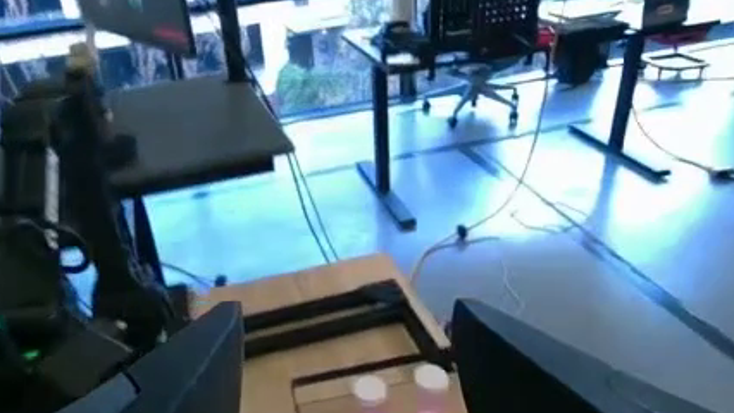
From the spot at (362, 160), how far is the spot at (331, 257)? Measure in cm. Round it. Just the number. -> 95
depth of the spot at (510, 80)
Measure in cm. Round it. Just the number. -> 394
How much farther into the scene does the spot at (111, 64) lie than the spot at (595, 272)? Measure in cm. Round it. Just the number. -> 71
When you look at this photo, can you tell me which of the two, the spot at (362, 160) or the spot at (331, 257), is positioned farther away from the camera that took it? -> spot at (362, 160)
